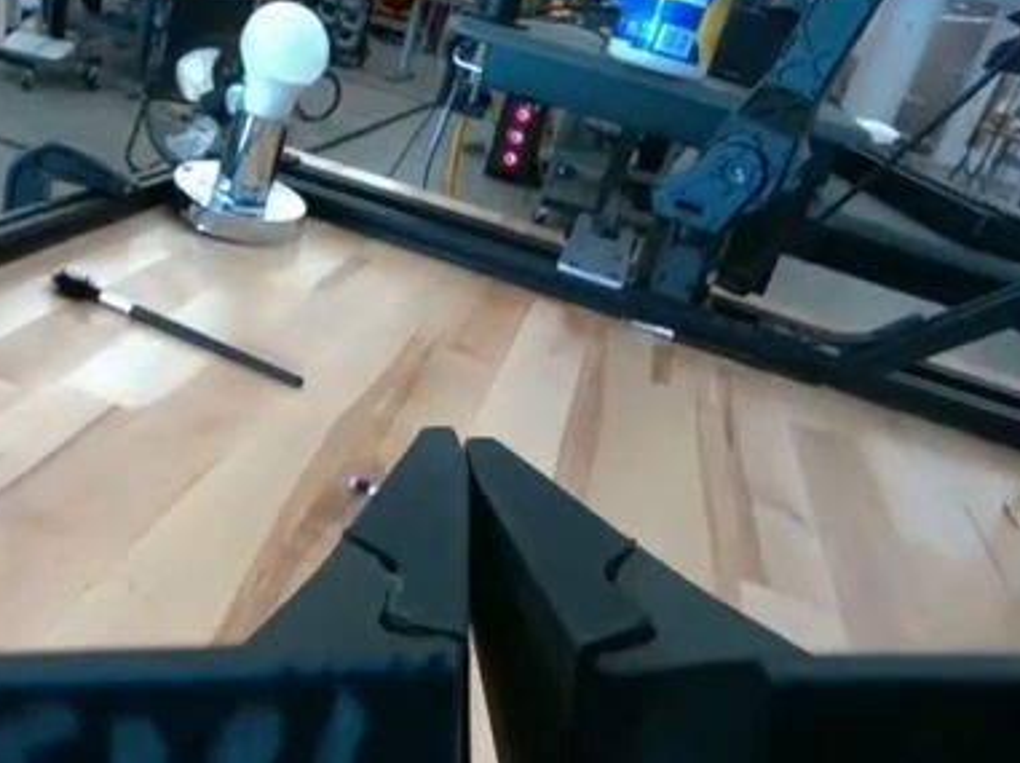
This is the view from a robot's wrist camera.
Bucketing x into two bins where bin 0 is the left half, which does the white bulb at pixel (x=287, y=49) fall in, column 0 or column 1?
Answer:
column 0
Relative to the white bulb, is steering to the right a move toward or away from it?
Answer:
away from
